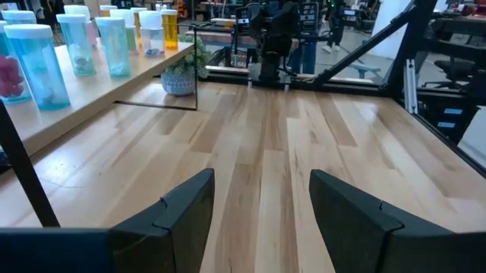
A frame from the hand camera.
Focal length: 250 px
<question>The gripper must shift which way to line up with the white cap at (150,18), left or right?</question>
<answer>Relative to the end effector, the white cap at (150,18) falls on the left.</answer>
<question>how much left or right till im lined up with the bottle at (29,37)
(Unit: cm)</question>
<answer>Measured left/right from the fingertips, the bottle at (29,37) sits 16.5 cm to the left.</answer>
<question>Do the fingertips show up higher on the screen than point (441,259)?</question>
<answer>Yes.</answer>
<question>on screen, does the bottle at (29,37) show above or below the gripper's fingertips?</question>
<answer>In the photo, the bottle at (29,37) is above the gripper's fingertips.</answer>
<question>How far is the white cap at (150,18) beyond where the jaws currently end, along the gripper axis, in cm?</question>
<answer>Along the tool axis, the white cap at (150,18) sits beyond the tool tip by 30.0 cm.</answer>
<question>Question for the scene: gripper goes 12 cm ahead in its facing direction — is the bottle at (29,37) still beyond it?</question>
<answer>No</answer>
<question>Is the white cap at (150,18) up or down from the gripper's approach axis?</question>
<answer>In the gripper's frame, the vertical direction toward the white cap at (150,18) is up.</answer>
